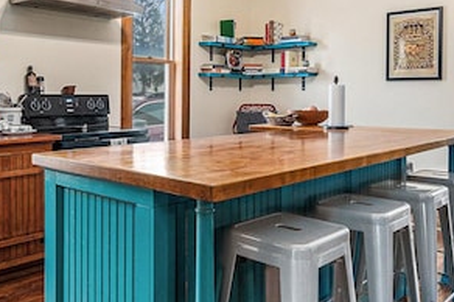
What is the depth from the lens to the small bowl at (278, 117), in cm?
305.5
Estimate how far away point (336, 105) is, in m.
2.812
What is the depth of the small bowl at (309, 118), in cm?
295.9
